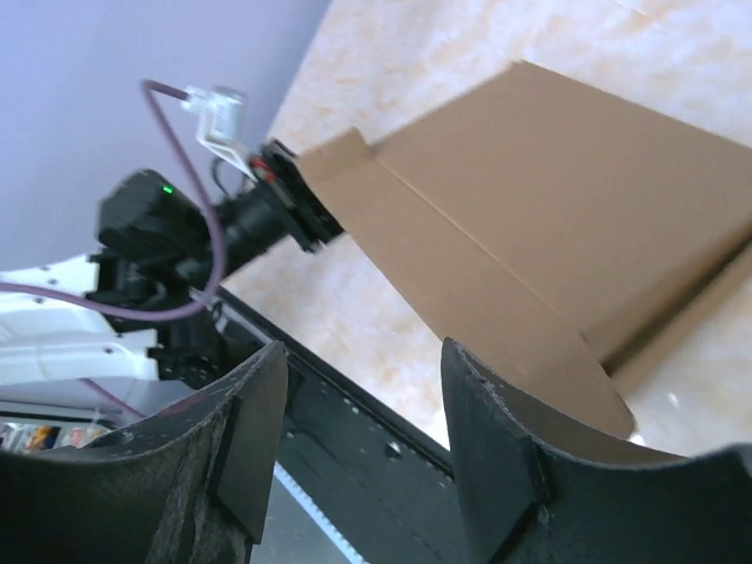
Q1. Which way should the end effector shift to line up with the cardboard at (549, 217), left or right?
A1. right

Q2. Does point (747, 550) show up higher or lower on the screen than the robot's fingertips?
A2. lower

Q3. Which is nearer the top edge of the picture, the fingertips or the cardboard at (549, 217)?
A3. the cardboard at (549, 217)

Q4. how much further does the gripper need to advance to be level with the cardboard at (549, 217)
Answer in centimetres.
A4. 13.8 cm

